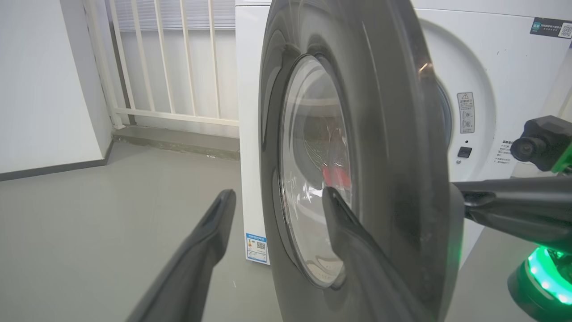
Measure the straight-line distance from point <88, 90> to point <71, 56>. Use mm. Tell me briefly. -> ~230 mm
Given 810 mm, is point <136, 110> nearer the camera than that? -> No
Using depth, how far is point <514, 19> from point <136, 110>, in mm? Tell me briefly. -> Straight line: 2049 mm.
